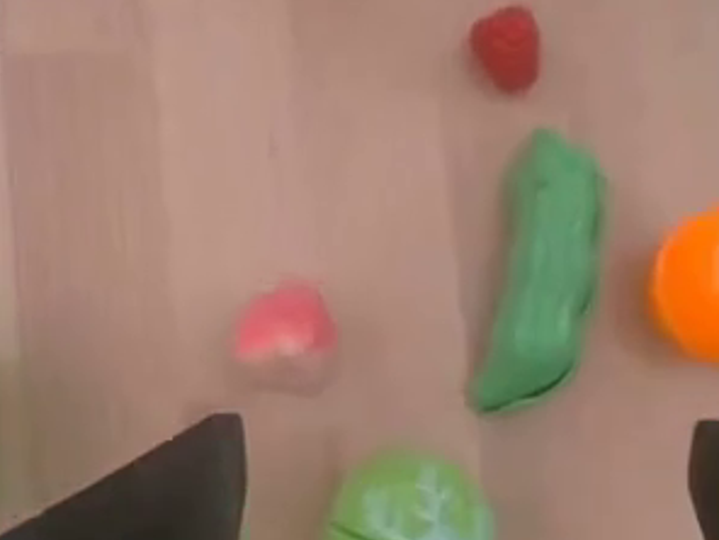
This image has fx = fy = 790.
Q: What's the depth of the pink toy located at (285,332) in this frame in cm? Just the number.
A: 23.2
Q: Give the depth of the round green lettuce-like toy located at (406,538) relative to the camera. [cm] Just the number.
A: 20.9
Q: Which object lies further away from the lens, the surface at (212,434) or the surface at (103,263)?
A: surface at (103,263)
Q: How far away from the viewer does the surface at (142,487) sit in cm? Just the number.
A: 8.0
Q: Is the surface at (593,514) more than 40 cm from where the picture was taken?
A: No
